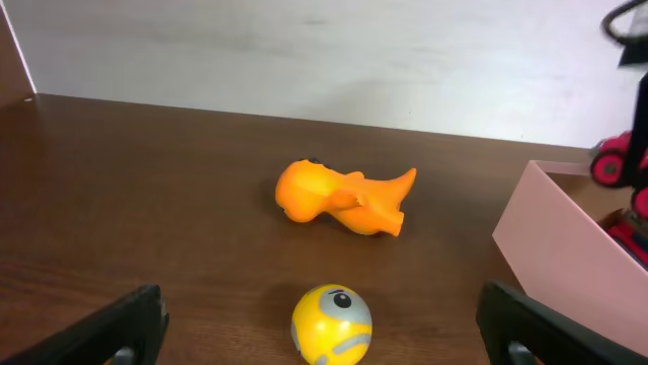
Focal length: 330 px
(1) side-to-side offset of the yellow ball at (331, 315) from fingertips
Solution: right 0.2 in
(2) Looking at the wrist feed, should the fingers be moved up or down to point at the yellow ball at (331, 315)?
Solution: down
(3) How far apart are the jaw tips and the orange toy at (360, 201)?
Solution: 9.0 in
(4) Distance from the jaw tips to the yellow ball at (331, 315) along the approach axis?
Solution: 3.5 in
